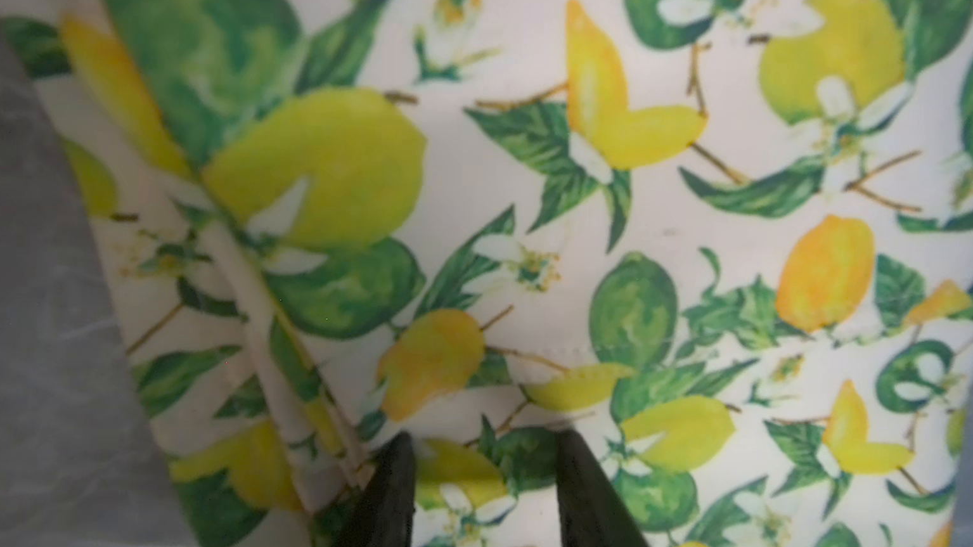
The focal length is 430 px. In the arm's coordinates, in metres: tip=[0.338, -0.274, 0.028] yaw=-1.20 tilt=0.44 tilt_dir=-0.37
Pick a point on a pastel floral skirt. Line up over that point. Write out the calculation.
Pastel floral skirt: pixel (534, 137)
Going straight down, the gripper lands at: (490, 455)
Offset right in the picture ≈ 0.002 m
Offset up in the picture ≈ 0.066 m
Picture right, in the arm's axes = (cos(yaw), sin(yaw)) = (cos(-1.20), sin(-1.20)) = (0.362, -0.932)
Picture up, in the arm's axes = (-sin(yaw), cos(yaw)) = (0.932, 0.362)
Move = offset right × picture right + offset up × picture up = 0.002 × (0.362, -0.932) + 0.066 × (0.932, 0.362) = (0.062, 0.022) m
New position = tip + move = (0.338, -0.274) + (0.062, 0.022) = (0.400, -0.252) m
Distance to move = √(0.062² + 0.022²) = 0.066 m
Already lined up (within 0.02 m)? 0.066 ≥ 0.02, so no
